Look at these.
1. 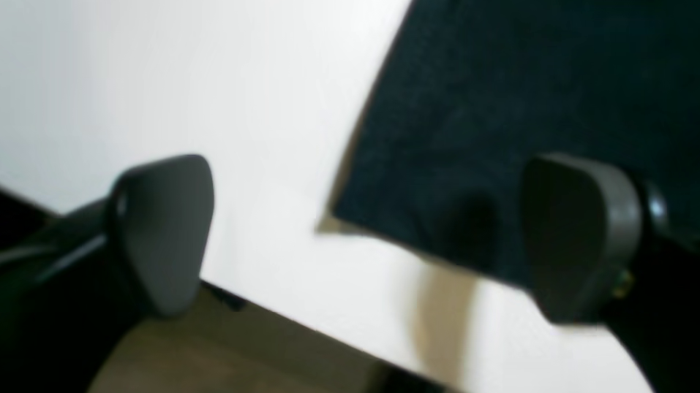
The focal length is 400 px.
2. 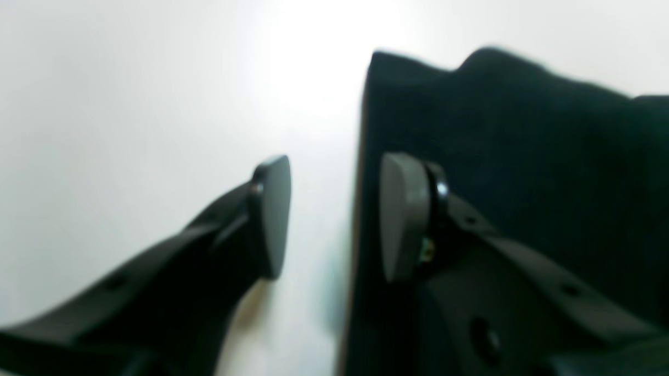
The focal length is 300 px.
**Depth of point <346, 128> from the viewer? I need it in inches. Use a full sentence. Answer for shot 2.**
Point <346, 128> is at a depth of 6.8 inches.

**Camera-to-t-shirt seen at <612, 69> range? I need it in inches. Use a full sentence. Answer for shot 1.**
From where the picture was taken, the t-shirt seen at <612, 69> is about 5.2 inches away.

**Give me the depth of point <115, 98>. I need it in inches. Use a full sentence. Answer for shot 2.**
The camera sees point <115, 98> at a depth of 6.3 inches.

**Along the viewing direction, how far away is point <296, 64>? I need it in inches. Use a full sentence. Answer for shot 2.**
Seen from the camera, point <296, 64> lies at a depth of 6.9 inches.

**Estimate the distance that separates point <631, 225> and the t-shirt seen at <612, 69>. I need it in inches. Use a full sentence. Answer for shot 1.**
Point <631, 225> and the t-shirt seen at <612, 69> sit about 3.8 inches from each other.

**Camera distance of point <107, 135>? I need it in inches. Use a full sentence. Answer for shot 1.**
The camera depth at point <107, 135> is 5.0 inches.

